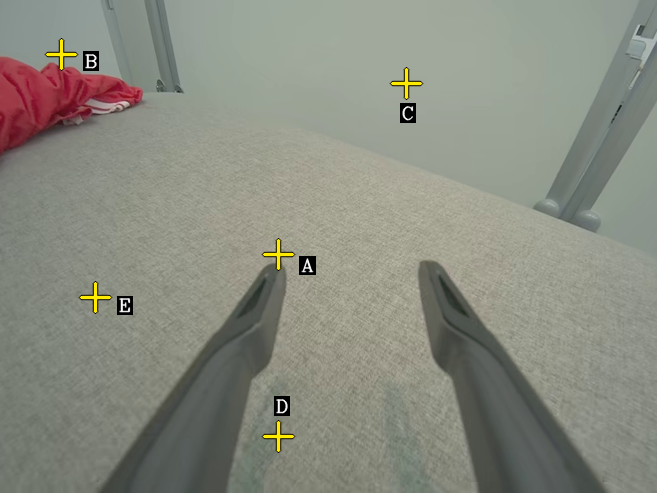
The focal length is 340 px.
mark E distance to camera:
16.7cm
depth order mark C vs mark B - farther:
Mark B
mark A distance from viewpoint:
19.6cm
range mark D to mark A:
10.0cm
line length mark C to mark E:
56.3cm
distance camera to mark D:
12.0cm
